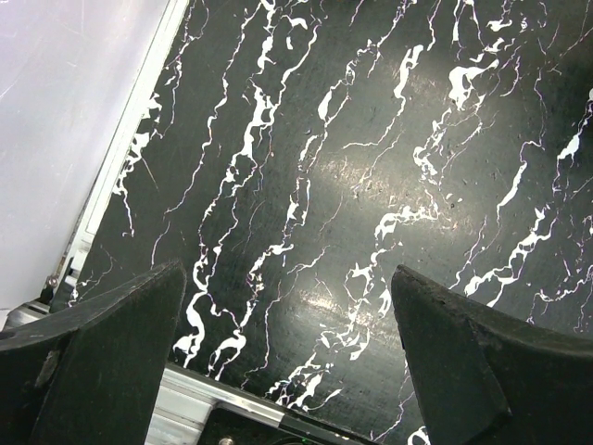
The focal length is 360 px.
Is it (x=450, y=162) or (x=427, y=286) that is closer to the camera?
(x=427, y=286)

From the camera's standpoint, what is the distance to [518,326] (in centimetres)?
8.5

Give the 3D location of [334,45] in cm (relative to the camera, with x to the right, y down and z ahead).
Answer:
(4.0, -16.3, 33.0)

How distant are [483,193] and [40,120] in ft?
1.242

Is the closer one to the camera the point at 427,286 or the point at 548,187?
the point at 427,286

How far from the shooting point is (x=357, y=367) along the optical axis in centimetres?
35.7

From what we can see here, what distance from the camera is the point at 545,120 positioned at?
1.127ft

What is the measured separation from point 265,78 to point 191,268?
7.42 inches

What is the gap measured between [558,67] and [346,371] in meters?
0.354

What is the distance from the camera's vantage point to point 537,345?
68 mm

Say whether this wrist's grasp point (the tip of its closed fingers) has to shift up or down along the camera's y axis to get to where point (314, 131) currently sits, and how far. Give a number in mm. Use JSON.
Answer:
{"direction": "up", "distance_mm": 106}

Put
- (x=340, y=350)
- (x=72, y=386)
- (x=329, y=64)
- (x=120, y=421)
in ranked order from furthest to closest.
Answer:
(x=340, y=350) → (x=329, y=64) → (x=120, y=421) → (x=72, y=386)

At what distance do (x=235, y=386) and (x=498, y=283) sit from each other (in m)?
0.277

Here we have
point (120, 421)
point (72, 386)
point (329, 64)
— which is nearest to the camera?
point (72, 386)

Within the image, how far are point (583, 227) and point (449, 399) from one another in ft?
1.186

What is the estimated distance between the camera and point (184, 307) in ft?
1.133

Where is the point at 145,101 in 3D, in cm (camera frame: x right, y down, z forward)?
(-13.1, -11.2, 32.8)

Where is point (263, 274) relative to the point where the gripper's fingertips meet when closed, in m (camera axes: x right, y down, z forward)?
(-0.023, 0.028, 0.196)

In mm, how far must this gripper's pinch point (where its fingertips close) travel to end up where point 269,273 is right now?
199

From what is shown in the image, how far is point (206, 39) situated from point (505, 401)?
1.134 feet

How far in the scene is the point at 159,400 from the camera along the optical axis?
1.163 ft

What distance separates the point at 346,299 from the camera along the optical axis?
35.1 cm

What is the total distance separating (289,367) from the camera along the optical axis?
35.4 centimetres

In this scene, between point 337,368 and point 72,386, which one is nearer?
point 72,386

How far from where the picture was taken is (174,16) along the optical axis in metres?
0.323

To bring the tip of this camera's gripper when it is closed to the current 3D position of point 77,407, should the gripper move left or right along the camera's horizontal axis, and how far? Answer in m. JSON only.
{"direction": "left", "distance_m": 0.044}

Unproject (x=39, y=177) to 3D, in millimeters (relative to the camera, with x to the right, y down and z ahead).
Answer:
(-199, -38, 285)
